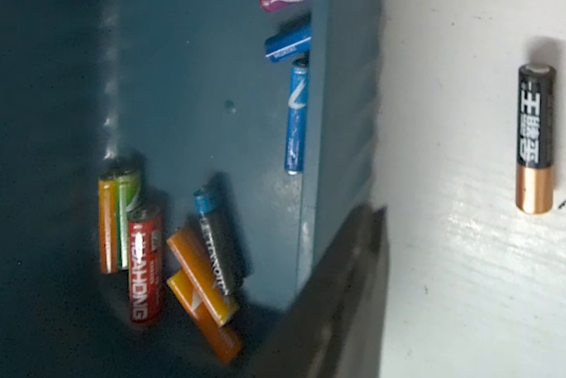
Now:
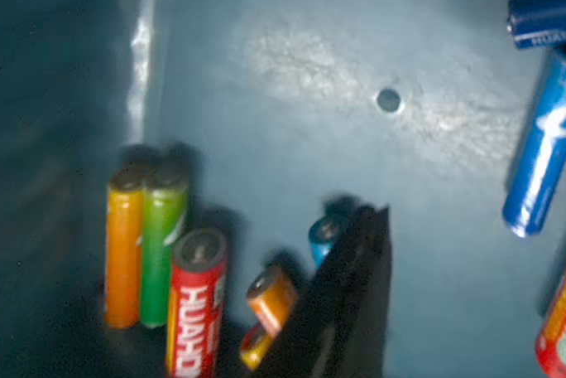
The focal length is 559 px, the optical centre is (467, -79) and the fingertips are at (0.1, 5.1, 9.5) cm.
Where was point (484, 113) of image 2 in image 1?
[267, 105]
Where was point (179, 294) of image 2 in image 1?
[132, 239]
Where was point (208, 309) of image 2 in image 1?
[148, 250]
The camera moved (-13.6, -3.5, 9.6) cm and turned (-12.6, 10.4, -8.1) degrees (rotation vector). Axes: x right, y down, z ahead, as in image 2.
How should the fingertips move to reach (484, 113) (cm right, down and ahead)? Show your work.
In image 1: (267, 105)
Lens distortion: small
With the camera's turn undone = (267, 105) rotated by (12.6, -10.4, 8.1) degrees = (138, -52)
Disparity in x = 138 − 484 = -346 px
Pixels from centre = 138 − 467 = -329 px
Depth = (focal length × move right − pixels from centre × move ahead) ÷ disparity = (559 × (-13.6) − (-329) × 9.6) ÷ (-346) = (-7602.4 − (-3158.4)) ÷ (-346) = -4444 ÷ (-346) = 12.8 cm
Right of the camera ≈ 0.4 cm
Down from the camera ≈ 4.1 cm
From the fingertips = (right, down, depth) − fingertips = (0.4, 4.1, 12.8) − (0.1, 5.1, 9.5) = (0.3, -1.0, 3.3) cm
Between the fingers? no
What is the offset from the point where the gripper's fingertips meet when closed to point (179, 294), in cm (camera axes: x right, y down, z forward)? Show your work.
In image 1: (132, 239)
Lens distortion: small
With the camera's turn undone = (132, 239) rotated by (12.6, -10.4, 8.1) degrees = (-21, 66)
Disparity in y = 66 − 294 = -228 px
Pixels from centre = 66 − (-79) = 145 px
Depth = (focal length × move down − pixels from centre × move ahead) ÷ disparity = (559 × (-3.5) − 145 × 9.6) ÷ (-228) = (-1956.5 − 1392) ÷ (-228) = -3348.5 ÷ (-228) = 14.7 cm
Right of the camera ≈ -7.6 cm
Down from the camera ≈ 9.2 cm
From the fingertips = (right, down, depth) − fingertips = (-7.6, 9.2, 14.7) − (0.1, 5.1, 9.5) = (-7.7, 4.1, 5.2) cm
Between the fingers? no
